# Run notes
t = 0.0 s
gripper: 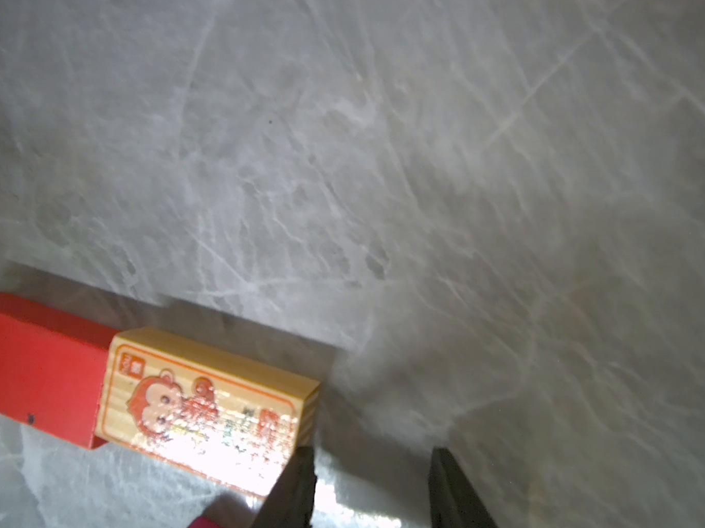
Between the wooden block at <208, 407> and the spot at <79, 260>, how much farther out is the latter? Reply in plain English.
The depth of the spot at <79, 260> exceeds that of the wooden block at <208, 407> by 27 millimeters.
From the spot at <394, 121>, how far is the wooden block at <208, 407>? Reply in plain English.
The distance from the spot at <394, 121> to the wooden block at <208, 407> is 92 millimeters.
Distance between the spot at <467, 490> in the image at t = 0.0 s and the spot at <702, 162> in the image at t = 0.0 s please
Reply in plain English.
The distance separating the spot at <467, 490> in the image at t = 0.0 s and the spot at <702, 162> in the image at t = 0.0 s is roughly 97 millimeters.
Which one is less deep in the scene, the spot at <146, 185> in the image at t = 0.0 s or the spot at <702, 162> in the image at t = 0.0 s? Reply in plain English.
Of the spot at <146, 185> in the image at t = 0.0 s and the spot at <702, 162> in the image at t = 0.0 s, nearest the camera position is the spot at <702, 162> in the image at t = 0.0 s.
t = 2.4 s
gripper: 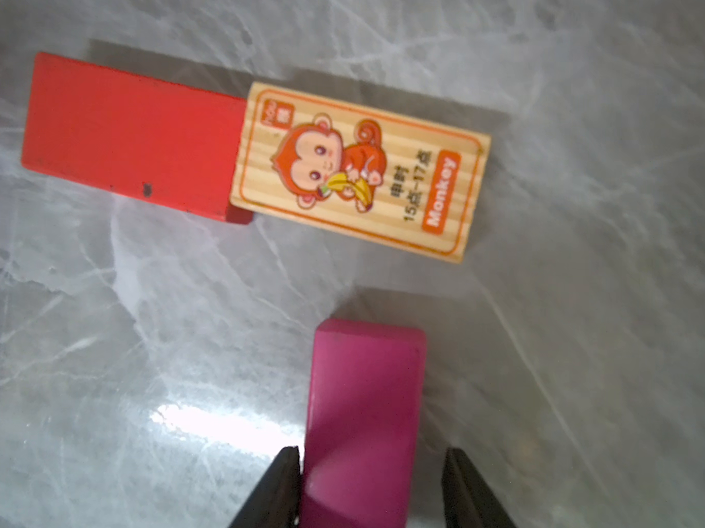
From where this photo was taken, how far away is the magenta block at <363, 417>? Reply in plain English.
Along the camera's viewing axis, the magenta block at <363, 417> is 82 millimeters out.
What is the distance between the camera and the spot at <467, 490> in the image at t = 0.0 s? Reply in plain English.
The camera sees the spot at <467, 490> in the image at t = 0.0 s at a depth of 75 millimeters.
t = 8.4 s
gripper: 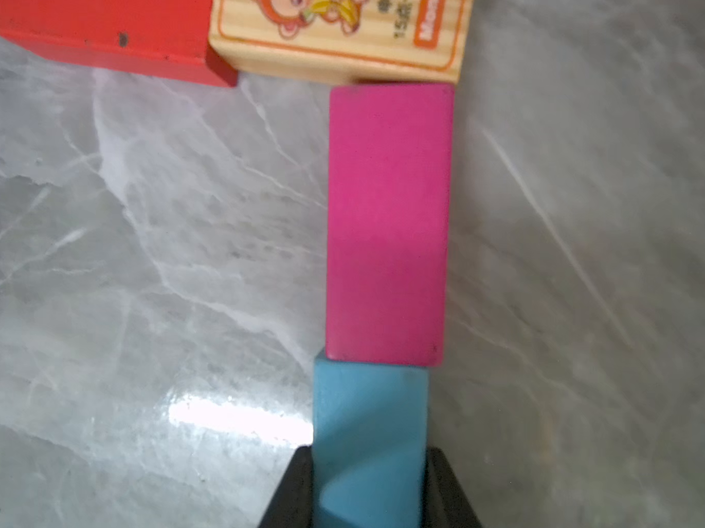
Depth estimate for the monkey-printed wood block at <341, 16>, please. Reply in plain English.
The photo places the monkey-printed wood block at <341, 16> at a depth of 80 millimeters.
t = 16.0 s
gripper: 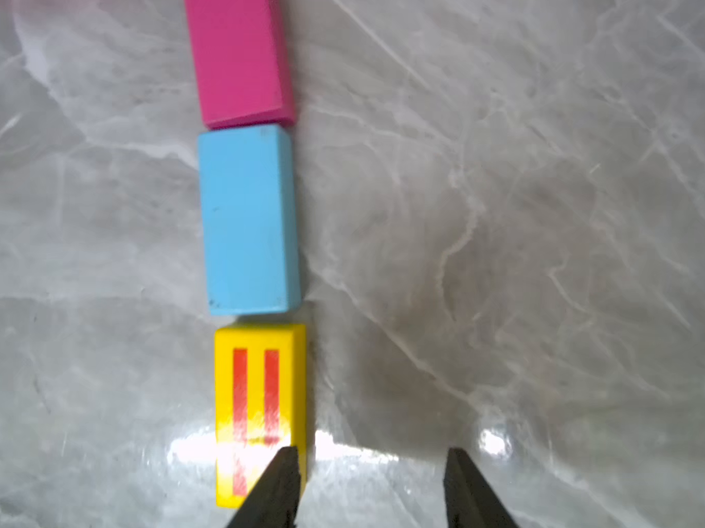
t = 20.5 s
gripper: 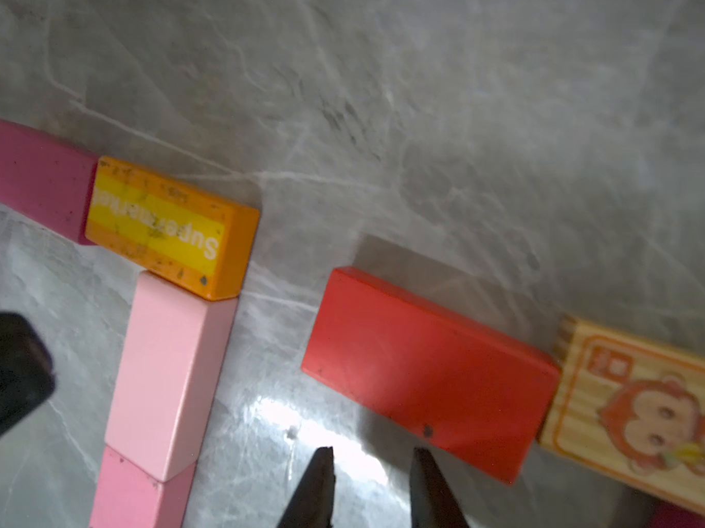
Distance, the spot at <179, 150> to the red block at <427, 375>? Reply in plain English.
Going straight from the spot at <179, 150> to the red block at <427, 375> covers 113 millimeters.
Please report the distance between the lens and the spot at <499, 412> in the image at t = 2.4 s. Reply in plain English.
The spot at <499, 412> in the image at t = 2.4 s has a depth from the camera of 95 millimeters.
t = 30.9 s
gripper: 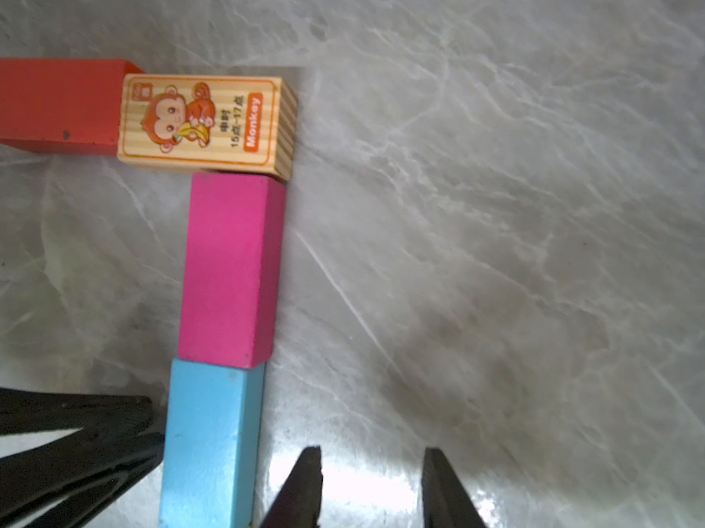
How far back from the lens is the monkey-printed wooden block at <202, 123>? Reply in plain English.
The camera is separated from the monkey-printed wooden block at <202, 123> by 123 millimeters.
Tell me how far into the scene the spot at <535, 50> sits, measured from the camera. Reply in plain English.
The camera is separated from the spot at <535, 50> by 113 millimeters.
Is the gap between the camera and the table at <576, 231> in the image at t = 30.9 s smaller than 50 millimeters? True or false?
false
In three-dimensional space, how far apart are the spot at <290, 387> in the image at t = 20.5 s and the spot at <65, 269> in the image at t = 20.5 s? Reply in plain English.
The spot at <290, 387> in the image at t = 20.5 s and the spot at <65, 269> in the image at t = 20.5 s sit about 113 millimeters from each other.
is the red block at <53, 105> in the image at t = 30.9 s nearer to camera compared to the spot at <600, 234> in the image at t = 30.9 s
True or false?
false
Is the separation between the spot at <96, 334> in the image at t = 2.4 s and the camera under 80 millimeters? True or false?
false
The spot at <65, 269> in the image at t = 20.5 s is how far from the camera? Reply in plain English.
The z-distance from the camera to the spot at <65, 269> in the image at t = 20.5 s is 153 millimeters.
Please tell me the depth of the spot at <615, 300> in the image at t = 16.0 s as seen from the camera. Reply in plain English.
Measured from the camera, the spot at <615, 300> in the image at t = 16.0 s is 114 millimeters away.
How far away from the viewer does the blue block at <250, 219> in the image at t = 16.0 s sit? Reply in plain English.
The range from the camera to the blue block at <250, 219> in the image at t = 16.0 s is 118 millimeters.
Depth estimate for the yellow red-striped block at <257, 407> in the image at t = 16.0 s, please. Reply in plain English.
The z-distance from the camera to the yellow red-striped block at <257, 407> in the image at t = 16.0 s is 119 millimeters.
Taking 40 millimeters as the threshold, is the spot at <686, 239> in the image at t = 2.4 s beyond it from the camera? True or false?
true
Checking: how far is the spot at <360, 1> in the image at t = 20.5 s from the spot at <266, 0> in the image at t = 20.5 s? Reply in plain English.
A straight line from the spot at <360, 1> in the image at t = 20.5 s to the spot at <266, 0> in the image at t = 20.5 s would be 33 millimeters long.
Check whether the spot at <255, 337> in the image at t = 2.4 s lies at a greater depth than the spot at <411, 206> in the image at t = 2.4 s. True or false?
true
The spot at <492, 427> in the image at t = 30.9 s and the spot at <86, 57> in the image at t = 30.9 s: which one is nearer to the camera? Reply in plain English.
Of the spot at <86, 57> in the image at t = 30.9 s and the spot at <492, 427> in the image at t = 30.9 s, the one nearer the lens is the spot at <492, 427> in the image at t = 30.9 s.
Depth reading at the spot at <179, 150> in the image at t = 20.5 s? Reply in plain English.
Along the camera's viewing axis, the spot at <179, 150> in the image at t = 20.5 s is 130 millimeters out.
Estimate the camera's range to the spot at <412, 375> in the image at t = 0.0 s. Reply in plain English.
The distance between the camera and the spot at <412, 375> in the image at t = 0.0 s comes out to 100 millimeters.
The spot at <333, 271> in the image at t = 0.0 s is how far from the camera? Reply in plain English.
Relative to the camera, the spot at <333, 271> in the image at t = 0.0 s sits at a depth of 106 millimeters.
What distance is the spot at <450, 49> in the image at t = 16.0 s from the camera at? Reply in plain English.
The camera depth at the spot at <450, 49> in the image at t = 16.0 s is 121 millimeters.
